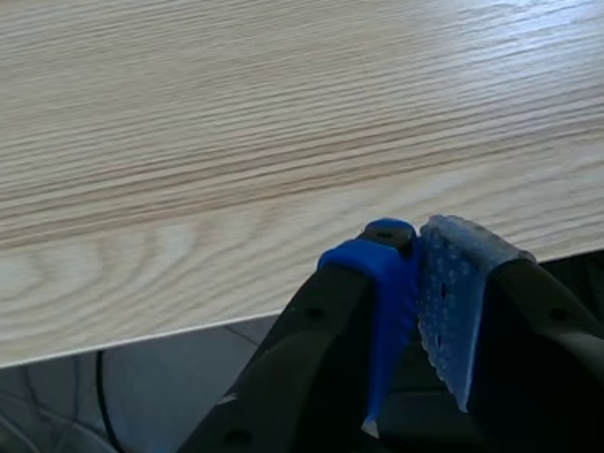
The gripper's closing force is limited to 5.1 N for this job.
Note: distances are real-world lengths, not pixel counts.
How far do you reckon the spot at pixel x=373, y=26 is from the spot at pixel x=446, y=421? No need to be exact. -> 11 inches
I'd like to know the distance between the table at x=251, y=29 and the spot at pixel x=569, y=88. No need to be exact. -> 4 inches
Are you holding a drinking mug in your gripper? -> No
depth from camera for the table at x=251, y=29
No need to be exact. -> 9 inches
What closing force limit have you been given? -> 5.1 N
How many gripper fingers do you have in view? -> Two
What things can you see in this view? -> Gripper fingers, wooden surface, cables, grey floor
Estimate the camera's range to the spot at pixel x=203, y=402. No need to be exact. -> 36 inches
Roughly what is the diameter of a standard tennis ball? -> A standard tennis ball is about 6.7 centimetres in diameter.
